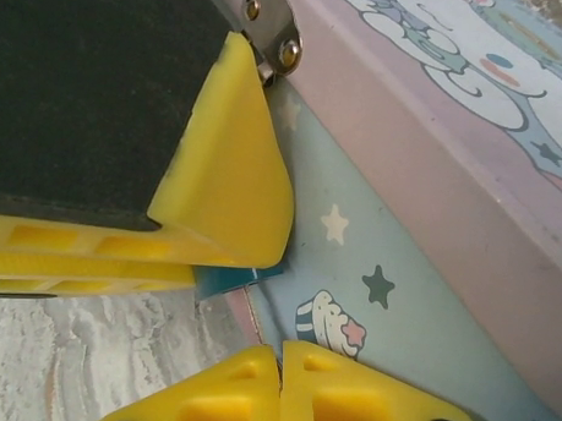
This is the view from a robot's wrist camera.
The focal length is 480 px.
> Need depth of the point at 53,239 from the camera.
Approximately 65 millimeters.
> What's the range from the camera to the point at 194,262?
Roughly 81 millimeters.
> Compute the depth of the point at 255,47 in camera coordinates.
Maybe 100 millimeters.
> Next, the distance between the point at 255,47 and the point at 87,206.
Roughly 60 millimeters.
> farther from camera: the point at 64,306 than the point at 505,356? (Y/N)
Y.
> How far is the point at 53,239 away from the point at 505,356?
Approximately 66 millimeters.
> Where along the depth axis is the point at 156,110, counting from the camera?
It's 62 millimeters away.
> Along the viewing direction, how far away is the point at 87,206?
53 millimeters, roughly.
